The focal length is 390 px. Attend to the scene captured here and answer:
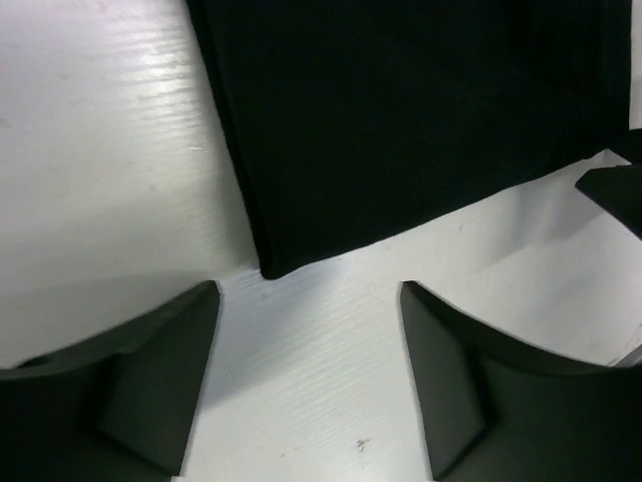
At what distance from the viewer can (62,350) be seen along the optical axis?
3.33 inches

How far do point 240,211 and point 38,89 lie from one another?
0.07m

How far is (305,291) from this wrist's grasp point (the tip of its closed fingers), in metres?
0.03

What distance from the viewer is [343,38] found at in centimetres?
14.5

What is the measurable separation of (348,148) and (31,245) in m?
0.12

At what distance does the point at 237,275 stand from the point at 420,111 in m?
0.11

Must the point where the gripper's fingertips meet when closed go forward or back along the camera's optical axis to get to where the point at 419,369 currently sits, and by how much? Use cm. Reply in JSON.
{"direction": "back", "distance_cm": 2.8}

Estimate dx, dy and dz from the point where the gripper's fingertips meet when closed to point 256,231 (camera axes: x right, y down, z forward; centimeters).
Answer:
(-1.9, -2.2, 0.7)

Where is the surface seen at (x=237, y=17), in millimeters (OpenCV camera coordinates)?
(-27, -74, 127)

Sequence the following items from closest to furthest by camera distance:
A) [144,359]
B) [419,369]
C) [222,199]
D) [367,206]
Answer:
[144,359], [419,369], [222,199], [367,206]

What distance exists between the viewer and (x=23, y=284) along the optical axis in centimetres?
12.5

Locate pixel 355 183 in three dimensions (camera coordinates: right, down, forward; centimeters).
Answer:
(1.5, -2.6, 16.7)

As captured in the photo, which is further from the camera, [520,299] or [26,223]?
[520,299]

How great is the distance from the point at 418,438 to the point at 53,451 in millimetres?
241

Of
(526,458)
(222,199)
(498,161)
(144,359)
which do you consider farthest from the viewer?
(498,161)

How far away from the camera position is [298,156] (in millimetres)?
152

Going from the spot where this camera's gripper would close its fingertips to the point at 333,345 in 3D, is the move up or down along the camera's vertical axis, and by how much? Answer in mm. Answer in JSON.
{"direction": "down", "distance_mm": 35}

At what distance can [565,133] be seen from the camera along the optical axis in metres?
0.23

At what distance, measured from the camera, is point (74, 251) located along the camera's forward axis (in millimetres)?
130

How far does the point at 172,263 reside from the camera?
14.7 centimetres

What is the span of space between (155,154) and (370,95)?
85 mm

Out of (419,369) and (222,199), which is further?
(222,199)

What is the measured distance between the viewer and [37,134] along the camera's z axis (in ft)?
0.38

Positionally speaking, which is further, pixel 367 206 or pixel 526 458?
pixel 367 206

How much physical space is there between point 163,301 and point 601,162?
0.941 ft

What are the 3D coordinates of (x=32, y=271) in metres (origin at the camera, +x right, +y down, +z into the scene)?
(-0.092, 0.009, 0.126)

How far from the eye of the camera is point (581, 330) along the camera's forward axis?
0.33 meters
